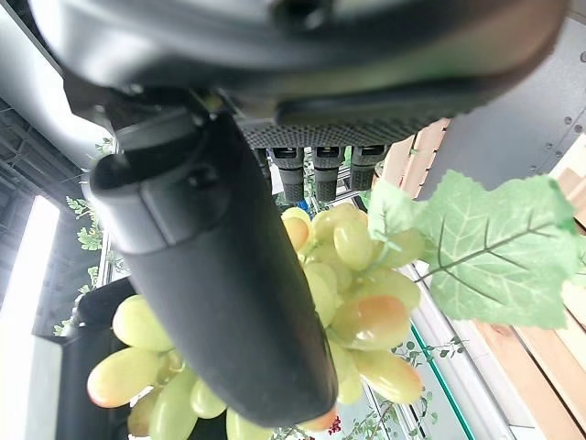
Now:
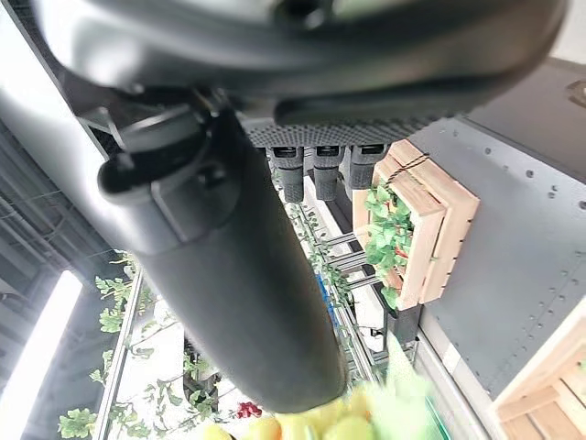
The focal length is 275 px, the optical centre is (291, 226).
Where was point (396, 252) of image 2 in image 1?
hidden
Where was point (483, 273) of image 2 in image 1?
[462, 157]
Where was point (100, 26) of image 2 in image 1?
on the gripper
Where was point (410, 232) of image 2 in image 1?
hidden
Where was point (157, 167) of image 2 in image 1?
on the gripper
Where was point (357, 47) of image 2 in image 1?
on the gripper
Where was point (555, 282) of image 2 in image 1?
[536, 153]
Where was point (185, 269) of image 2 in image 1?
moved
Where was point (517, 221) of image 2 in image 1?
hidden
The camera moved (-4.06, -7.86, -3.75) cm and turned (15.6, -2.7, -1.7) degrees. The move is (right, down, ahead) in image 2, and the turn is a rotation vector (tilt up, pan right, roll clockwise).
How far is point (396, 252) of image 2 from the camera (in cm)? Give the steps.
Match in image 1: hidden, so can't triangulate
Depth ~ 84.0 cm
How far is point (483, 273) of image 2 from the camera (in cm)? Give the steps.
Match in image 1: (462, 157)
Lens distortion: small
Corrected for the turn = (462, 157) rotated by (-15.6, 2.7, 1.7) degrees = (476, 238)
Disparity in y = 238 - 273 = -35 px
Pixels from centre = 238 - 226 = 12 px
Depth = (focal length * move down - pixels from centre * move ahead) / disparity = (275 * (-7.86) - 12 * (-3.75)) / (-35) = (-2161.5 - (-45)) / (-35) = -2116.5 / (-35) = 60.5 cm
